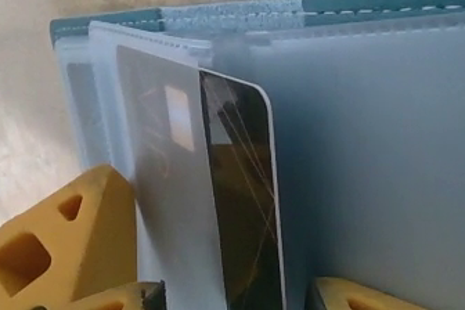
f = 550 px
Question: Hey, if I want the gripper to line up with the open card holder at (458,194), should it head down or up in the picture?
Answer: Up

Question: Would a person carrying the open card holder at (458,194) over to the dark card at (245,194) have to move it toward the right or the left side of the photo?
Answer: Left

